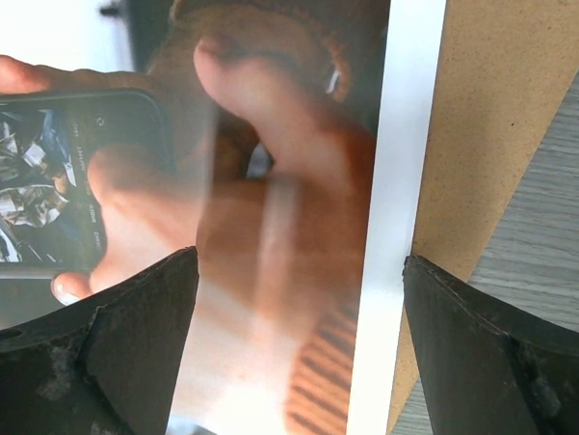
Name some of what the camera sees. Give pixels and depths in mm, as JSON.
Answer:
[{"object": "brown fibreboard sheet", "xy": [482, 125], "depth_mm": 136}]

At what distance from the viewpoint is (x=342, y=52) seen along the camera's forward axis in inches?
5.24

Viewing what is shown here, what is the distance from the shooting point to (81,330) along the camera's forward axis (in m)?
0.081

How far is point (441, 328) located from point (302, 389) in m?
0.091

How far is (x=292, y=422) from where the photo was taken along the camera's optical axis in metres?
0.184

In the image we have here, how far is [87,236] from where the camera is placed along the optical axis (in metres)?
0.167

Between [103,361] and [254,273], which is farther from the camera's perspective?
[254,273]

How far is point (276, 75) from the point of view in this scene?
0.138 m

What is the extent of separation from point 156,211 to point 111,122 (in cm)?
3.6

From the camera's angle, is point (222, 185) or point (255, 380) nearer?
point (222, 185)

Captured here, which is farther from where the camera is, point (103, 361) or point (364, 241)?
point (364, 241)

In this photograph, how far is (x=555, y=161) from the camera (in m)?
0.136

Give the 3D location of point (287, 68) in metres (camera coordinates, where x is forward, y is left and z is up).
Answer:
(0.137, 0.001, 0.049)

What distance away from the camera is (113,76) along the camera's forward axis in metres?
0.145

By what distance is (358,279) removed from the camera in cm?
15.8

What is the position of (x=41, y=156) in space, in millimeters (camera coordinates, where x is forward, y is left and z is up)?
(159, 93, 23)

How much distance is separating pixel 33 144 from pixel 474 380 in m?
0.164

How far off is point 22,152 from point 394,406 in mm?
180
